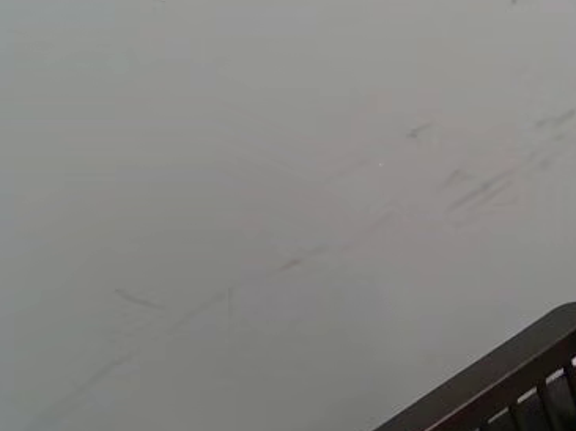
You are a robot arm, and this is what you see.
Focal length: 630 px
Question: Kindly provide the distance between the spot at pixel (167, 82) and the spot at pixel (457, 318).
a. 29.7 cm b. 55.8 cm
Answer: a.

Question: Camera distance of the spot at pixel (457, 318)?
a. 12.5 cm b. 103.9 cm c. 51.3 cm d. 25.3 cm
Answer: c.

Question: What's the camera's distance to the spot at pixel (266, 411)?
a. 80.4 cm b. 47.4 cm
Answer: b.

